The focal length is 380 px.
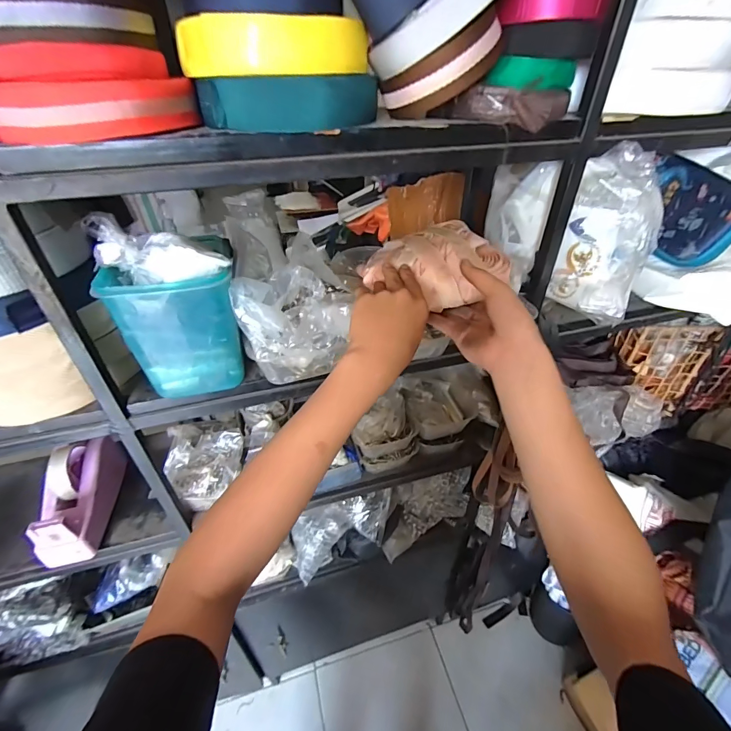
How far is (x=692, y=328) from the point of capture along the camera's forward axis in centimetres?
67.4

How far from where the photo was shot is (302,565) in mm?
793

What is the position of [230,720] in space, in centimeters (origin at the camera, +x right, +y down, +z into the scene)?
(-40.2, 106.2, 113.3)

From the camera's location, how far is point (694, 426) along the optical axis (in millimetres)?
921

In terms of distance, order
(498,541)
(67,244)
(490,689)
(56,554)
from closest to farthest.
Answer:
(67,244)
(56,554)
(498,541)
(490,689)

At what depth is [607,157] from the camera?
1.429 feet

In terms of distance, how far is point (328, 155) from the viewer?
1.165ft

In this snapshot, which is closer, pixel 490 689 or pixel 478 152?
pixel 478 152

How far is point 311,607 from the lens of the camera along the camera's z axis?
1277 millimetres

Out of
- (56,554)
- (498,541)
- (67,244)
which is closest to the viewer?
(67,244)

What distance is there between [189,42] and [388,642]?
154.8cm

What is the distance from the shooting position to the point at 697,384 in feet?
2.471

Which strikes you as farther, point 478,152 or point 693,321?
point 693,321

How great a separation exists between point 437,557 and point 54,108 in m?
1.442

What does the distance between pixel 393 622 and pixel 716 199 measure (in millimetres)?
1412

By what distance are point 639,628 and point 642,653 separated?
0.015 metres

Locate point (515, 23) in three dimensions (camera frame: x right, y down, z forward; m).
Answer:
(0.148, -0.336, 0.373)

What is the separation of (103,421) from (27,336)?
0.126m

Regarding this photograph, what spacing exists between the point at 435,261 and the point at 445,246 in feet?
0.132

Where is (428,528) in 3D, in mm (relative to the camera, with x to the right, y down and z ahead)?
(140, 364, 847)

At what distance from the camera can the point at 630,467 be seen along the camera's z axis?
0.976 metres

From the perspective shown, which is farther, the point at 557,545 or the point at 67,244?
the point at 67,244

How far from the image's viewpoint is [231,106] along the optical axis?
1.094 ft
